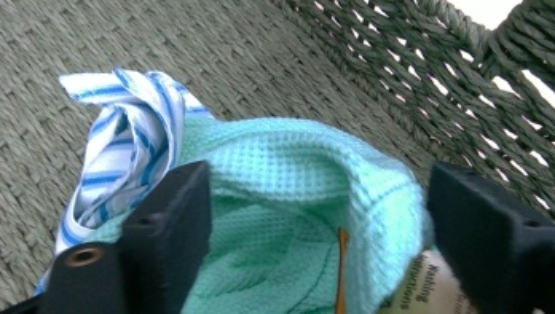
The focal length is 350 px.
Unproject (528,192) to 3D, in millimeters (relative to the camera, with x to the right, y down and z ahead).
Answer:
(95, 13, 126)

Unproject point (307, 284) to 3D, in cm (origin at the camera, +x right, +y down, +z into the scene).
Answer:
(0.9, 3.9, 10.6)

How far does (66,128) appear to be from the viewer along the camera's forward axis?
169 millimetres

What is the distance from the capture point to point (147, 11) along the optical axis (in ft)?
0.62

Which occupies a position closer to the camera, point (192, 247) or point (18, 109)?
point (192, 247)

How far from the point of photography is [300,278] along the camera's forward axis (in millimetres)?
107

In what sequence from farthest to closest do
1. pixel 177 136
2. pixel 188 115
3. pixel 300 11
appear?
pixel 300 11 → pixel 188 115 → pixel 177 136

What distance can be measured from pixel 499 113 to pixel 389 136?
5.5cm

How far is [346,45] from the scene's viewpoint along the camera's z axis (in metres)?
0.16

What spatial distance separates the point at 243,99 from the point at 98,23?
91 millimetres

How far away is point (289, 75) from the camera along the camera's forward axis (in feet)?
0.57

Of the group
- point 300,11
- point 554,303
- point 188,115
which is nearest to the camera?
point 554,303

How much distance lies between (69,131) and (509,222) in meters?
0.18

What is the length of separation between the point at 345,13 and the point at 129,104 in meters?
0.09

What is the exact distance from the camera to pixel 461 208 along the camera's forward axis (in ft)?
0.26

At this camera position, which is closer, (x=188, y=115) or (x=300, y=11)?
(x=188, y=115)

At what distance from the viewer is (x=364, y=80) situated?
16.9 cm

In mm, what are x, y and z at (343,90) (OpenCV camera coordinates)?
(33, -33, 172)

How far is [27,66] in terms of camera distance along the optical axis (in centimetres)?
17.9

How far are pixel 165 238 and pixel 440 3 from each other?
10.3 centimetres

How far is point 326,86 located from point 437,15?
71 mm

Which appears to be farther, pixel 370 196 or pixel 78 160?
pixel 78 160

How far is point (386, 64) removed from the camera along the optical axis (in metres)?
0.15
